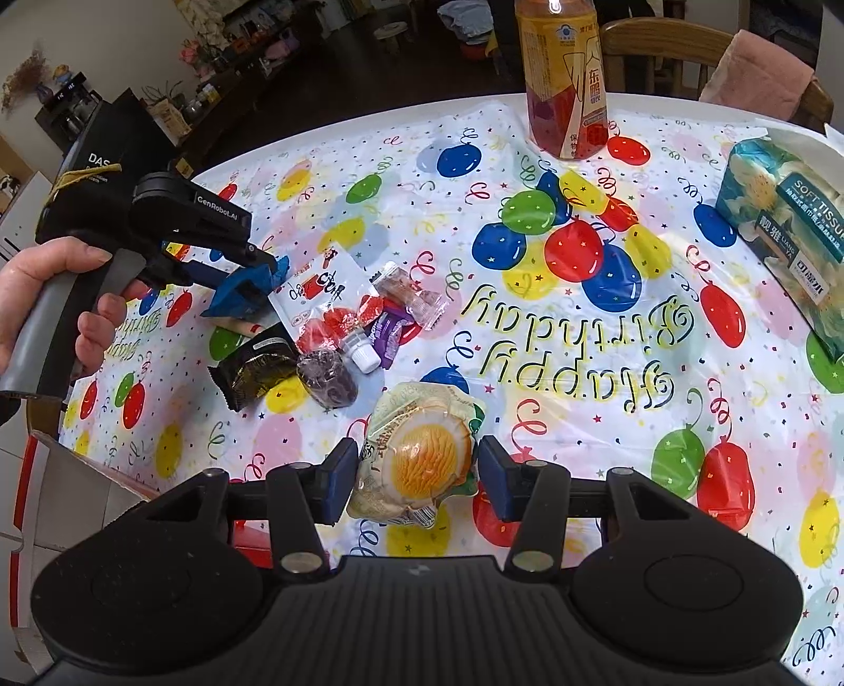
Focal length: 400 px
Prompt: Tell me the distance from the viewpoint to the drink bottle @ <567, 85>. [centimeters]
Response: 23.8 centimeters

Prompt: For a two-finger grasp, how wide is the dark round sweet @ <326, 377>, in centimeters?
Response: 2.9 centimeters

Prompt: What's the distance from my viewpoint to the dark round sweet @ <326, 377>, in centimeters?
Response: 24.2 centimeters

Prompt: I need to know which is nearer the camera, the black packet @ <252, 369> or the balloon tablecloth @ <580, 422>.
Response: the balloon tablecloth

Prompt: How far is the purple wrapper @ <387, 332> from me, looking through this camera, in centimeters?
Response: 26.9 centimeters

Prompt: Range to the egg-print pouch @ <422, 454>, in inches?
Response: 5.1 inches

